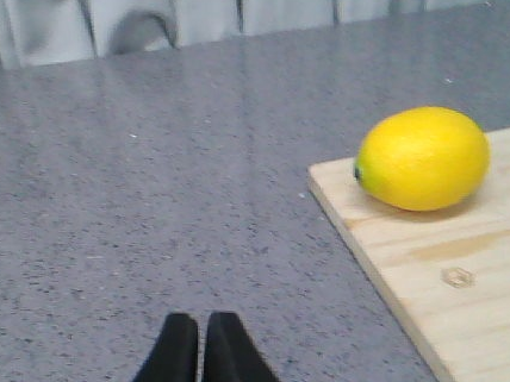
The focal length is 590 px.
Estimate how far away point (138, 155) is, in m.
0.518
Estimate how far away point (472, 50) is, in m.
0.644
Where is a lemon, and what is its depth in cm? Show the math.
Position in the image: (422, 158)
Edge pixels: (421, 107), (421, 210)
Apparent size = 210 - 107 = 103 px
Physical size: about 6.5 cm
Depth = focal length * physical size / apparent size = 590 * 6.5 / 103 = 37.2 cm
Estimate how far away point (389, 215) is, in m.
0.392
